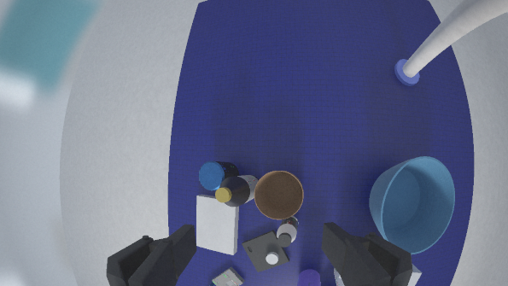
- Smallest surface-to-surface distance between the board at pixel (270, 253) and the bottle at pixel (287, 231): 28 mm
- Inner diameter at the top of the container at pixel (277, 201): 110 mm
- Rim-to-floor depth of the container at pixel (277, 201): 97 mm
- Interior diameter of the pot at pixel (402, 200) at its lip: 214 mm
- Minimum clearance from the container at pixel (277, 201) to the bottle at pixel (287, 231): 17 mm
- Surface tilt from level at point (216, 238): 0°
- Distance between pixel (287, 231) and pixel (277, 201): 130 mm
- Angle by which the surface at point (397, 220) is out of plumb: 90°
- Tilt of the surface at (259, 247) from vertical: 90°
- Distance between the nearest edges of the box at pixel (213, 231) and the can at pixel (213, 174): 34 mm
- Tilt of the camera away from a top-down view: 18°
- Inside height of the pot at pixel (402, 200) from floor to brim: 140 mm
